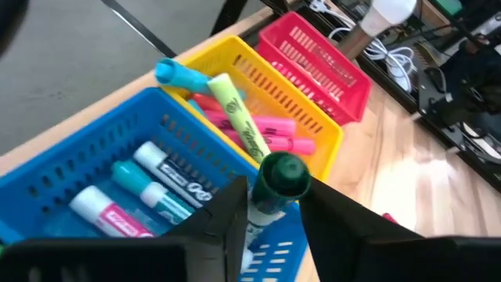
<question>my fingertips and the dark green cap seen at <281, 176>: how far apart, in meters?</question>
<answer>0.027</answer>
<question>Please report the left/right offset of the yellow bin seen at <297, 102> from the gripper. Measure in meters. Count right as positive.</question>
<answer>0.036</answer>
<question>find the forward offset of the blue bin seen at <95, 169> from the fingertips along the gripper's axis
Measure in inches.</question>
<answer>2.1</answer>
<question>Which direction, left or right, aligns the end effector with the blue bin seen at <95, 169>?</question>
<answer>left</answer>
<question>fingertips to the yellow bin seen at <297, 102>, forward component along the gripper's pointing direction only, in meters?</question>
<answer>0.164</answer>
